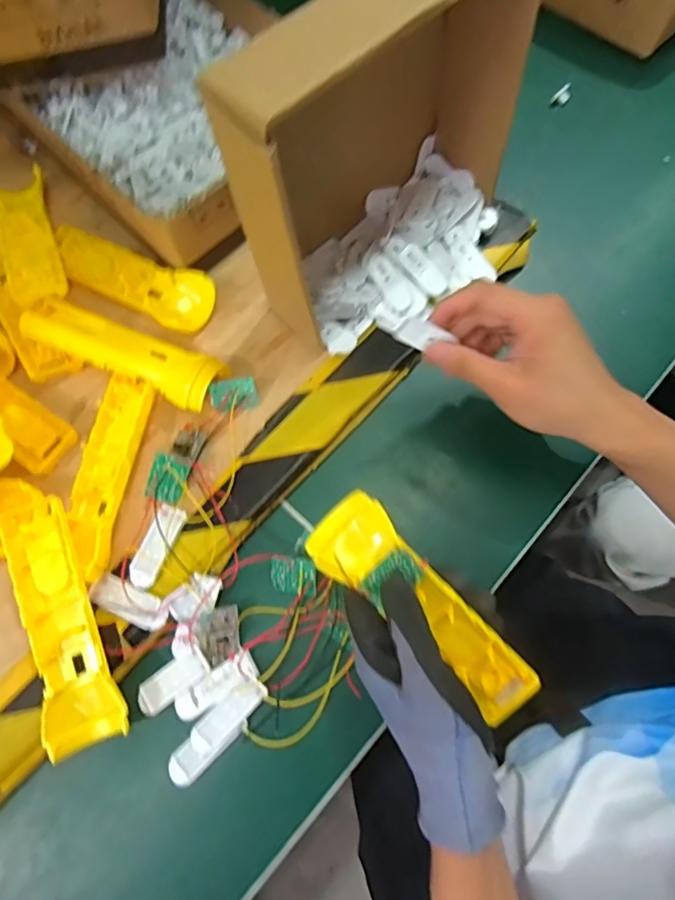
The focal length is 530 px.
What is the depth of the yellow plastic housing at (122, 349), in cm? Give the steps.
Edges: (22, 311), (206, 397)
True size ≈ 15.9 cm
Size in the image = sqrt((206 - 22)^2 + (397 - 311)^2) = 203 px
Depth = focal length * true size / size in the image = 530 * 15.9 / 203 = 41.5 cm
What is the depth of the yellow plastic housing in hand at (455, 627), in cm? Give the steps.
Edges: (327, 514), (521, 708)
True size ≈ 16.9 cm
Size in the image = sqrt((521 - 327)^2 + (708 - 514)^2) = 274 px
Depth = focal length * true size / size in the image = 530 * 16.9 / 274 = 32.7 cm
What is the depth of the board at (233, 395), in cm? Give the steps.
Edges: (208, 399), (257, 390)
True size ≈ 3.9 cm
Size in the image = sqrt((257 - 208)^2 + (399 - 390)^2) = 50 px
Depth = focal length * true size / size in the image = 530 * 3.9 / 50 = 41.3 cm
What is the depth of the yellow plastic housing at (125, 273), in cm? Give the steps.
Edges: (58, 249), (216, 304)
True size ≈ 14.5 cm
Size in the image = sqrt((216 - 58)^2 + (304 - 249)^2) = 167 px
Depth = focal length * true size / size in the image = 530 * 14.5 / 167 = 46.0 cm
